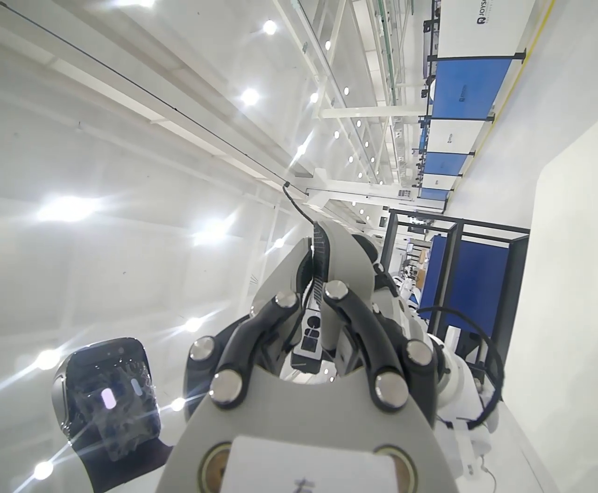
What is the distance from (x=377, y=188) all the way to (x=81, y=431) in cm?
559.2

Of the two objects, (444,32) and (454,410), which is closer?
(454,410)

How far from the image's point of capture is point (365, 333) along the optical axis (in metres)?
0.074

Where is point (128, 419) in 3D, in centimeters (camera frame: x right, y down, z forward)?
(-29.8, 31.5, 36.6)

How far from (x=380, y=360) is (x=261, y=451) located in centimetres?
3.9

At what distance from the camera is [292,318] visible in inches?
3.32

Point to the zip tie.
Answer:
(295, 204)

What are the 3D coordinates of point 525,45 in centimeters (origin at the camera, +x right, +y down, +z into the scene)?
(276.3, -236.6, 236.8)

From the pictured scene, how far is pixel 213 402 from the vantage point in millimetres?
57

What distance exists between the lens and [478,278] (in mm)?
1362

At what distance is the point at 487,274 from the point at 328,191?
4361 mm

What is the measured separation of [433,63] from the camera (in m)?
2.944

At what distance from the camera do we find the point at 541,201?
53.3 cm

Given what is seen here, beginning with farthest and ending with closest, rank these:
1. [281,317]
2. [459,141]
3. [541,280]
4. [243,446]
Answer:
[459,141], [541,280], [281,317], [243,446]

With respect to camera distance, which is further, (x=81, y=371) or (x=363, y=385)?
(x=81, y=371)

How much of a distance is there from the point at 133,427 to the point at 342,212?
6434 millimetres

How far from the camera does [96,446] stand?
13.02 inches

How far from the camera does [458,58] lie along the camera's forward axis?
275.0 cm
